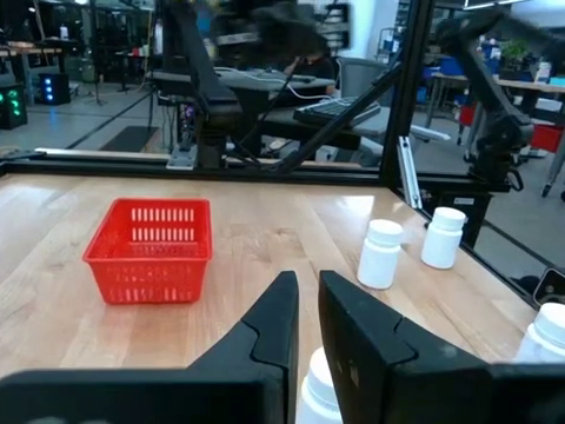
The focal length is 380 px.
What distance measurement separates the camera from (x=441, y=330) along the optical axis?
37.5cm

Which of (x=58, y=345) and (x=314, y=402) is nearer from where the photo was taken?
(x=314, y=402)

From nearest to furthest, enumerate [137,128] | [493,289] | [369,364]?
[369,364], [493,289], [137,128]

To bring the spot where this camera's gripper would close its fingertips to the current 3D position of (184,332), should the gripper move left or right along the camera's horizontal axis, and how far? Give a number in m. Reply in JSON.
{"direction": "left", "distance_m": 0.094}

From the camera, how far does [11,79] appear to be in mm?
3822

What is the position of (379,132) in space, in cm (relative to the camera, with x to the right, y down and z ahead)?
(24.8, -20.4, 99.0)

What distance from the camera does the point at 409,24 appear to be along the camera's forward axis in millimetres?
675

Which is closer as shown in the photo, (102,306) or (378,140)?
(102,306)

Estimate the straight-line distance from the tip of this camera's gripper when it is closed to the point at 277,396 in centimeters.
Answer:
6.4

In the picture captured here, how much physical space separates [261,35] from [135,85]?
4.71 m

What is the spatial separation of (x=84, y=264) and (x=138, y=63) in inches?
186.28

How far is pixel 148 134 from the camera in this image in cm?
384.8

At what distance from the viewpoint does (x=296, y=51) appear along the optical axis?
0.45 metres

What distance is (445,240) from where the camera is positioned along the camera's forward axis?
1.558 feet

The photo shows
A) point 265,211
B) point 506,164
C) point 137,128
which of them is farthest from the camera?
point 137,128

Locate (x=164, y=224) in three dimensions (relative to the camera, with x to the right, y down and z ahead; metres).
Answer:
(-0.147, 0.015, 0.469)

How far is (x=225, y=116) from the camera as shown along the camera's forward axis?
0.69m

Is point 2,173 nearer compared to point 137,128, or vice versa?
point 2,173

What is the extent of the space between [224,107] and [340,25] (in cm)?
26.9

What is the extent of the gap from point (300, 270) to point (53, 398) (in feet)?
1.40

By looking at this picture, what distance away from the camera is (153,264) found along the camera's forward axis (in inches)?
13.34

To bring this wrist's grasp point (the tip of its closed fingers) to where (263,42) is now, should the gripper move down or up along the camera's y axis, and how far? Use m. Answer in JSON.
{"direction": "up", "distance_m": 0.223}

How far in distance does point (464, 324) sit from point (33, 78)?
16.984ft

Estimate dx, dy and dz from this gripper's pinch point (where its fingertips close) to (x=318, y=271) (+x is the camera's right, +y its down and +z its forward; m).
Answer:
(0.036, 0.051, 0.346)

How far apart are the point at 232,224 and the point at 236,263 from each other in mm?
110

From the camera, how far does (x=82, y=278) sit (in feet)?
1.30

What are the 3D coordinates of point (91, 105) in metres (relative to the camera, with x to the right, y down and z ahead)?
(-2.397, -1.334, 4.675)
